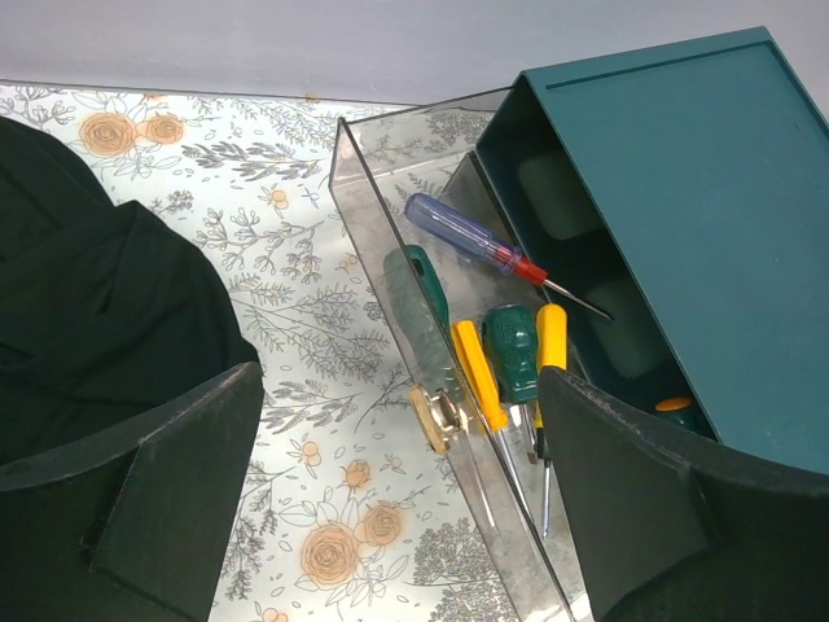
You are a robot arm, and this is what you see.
Prompt: Camera's-eye view: which sideways move, left or right, would carry the gripper clear of the yellow-handled screwdriver at <551, 320>?
Response: left

Prompt: For someone facing the lens head-on, which arm, right or left, would have to reach across their body to touch the cloth at <119, 320>?
Response: left

